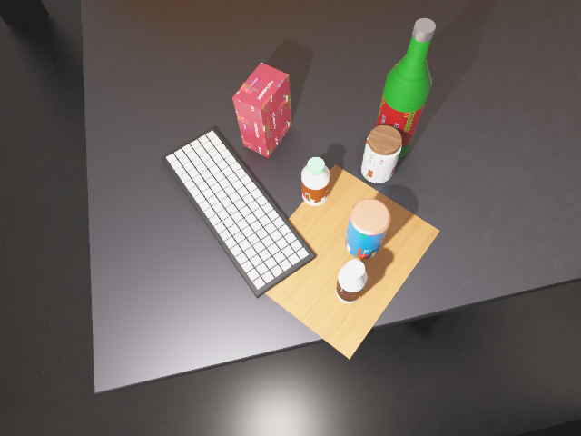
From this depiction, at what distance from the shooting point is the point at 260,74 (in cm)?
81.6

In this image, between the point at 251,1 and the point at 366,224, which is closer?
the point at 366,224

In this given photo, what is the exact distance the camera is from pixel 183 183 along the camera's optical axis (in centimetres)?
88.4

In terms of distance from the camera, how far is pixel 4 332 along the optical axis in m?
1.596

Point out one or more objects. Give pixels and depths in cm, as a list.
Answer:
- jar (381, 153): 79.1 cm
- bottle (315, 182): 79.3 cm
- keyboard (238, 212): 85.0 cm

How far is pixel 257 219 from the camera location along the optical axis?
0.846m

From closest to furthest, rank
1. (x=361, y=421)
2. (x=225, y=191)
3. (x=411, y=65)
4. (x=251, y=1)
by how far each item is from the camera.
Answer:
1. (x=411, y=65)
2. (x=225, y=191)
3. (x=251, y=1)
4. (x=361, y=421)

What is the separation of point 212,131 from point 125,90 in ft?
0.819

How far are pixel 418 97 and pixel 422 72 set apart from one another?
4.3cm

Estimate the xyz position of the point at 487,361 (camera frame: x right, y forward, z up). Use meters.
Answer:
(0.658, 1.495, -0.478)

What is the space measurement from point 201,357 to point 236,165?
0.369 metres

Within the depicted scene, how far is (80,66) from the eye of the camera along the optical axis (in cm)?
211.7

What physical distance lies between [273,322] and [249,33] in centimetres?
69.4

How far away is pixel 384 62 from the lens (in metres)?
1.017

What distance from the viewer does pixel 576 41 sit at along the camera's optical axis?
1022 millimetres

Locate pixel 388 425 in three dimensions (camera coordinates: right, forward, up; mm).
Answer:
(311, 1425, -661)

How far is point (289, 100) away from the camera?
2.865 feet

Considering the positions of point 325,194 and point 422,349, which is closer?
point 325,194
